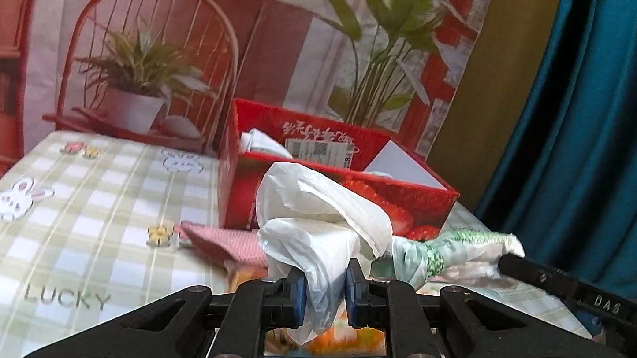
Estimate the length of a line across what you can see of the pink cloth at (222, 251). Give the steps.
Real size: about 3.9 cm
Edges: (221, 265), (226, 229)
Apparent size = sqrt((226 - 221)^2 + (265 - 229)^2) = 36 px
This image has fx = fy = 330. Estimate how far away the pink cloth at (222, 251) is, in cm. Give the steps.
Depth = focal length * real size / apparent size = 330 * 3.9 / 36 = 35.8 cm
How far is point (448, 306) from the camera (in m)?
0.086
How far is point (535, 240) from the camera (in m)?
0.666
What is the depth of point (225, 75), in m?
0.627
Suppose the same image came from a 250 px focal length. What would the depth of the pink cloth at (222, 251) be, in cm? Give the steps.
Depth = focal length * real size / apparent size = 250 * 3.9 / 36 = 27.1 cm
